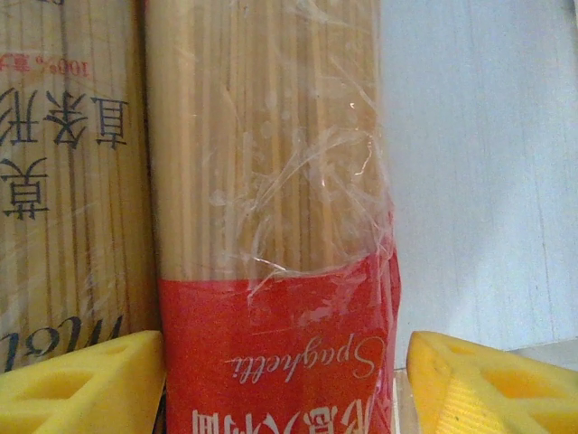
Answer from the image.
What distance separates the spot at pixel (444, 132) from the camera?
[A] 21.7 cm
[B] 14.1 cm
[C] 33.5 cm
B
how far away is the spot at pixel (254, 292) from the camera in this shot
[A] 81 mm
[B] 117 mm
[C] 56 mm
A
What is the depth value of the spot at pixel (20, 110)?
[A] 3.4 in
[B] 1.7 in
A
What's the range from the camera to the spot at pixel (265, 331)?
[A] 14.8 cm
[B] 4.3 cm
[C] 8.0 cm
C
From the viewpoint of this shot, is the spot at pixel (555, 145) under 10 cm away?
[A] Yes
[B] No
B
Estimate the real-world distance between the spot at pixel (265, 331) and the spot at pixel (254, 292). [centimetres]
0.9 cm.
